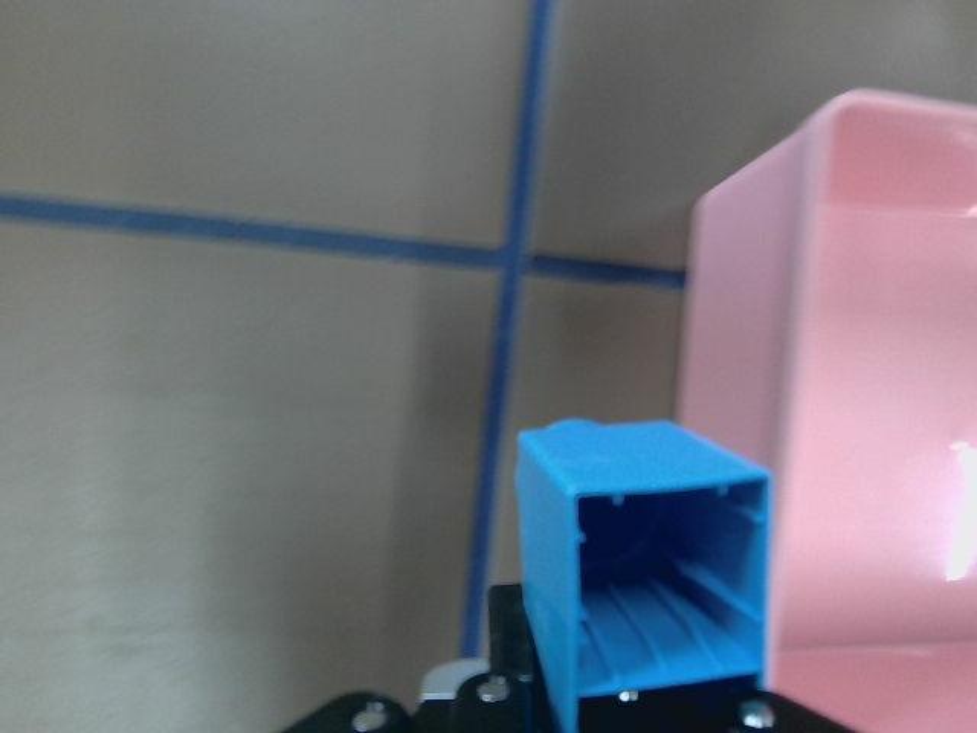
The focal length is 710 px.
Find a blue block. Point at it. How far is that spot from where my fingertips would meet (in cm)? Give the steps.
Where the fingertips would meet: at (547, 623), depth ≈ 16.0 cm
Blue block: at (646, 519), depth ≈ 15.1 cm
Forward = object depth - fingertip depth = 15.1 - 16.0 = -0.9 cm
Right of the fingertips ≈ 2.0 cm
Down from the fingertips ≈ -2.5 cm
Straight-line distance = √(forward² + right² + down²) = √((-0.9)² + 2.0² + (-2.5)²) = 3.3 cm
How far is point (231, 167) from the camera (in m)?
0.305
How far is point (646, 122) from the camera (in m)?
0.341
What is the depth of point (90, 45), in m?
0.293
